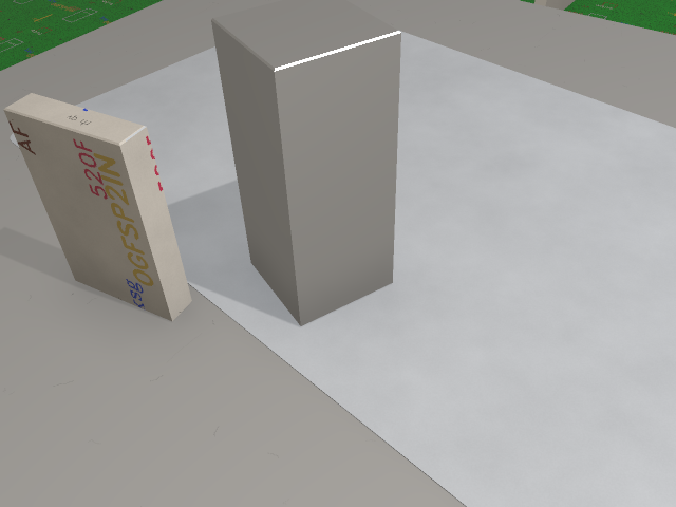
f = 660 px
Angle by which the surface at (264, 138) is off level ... 90°
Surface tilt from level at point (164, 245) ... 90°
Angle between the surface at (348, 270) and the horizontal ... 90°
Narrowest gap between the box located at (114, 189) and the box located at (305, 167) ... 43 millimetres
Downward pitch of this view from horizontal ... 42°
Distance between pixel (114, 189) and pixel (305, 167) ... 94 millimetres
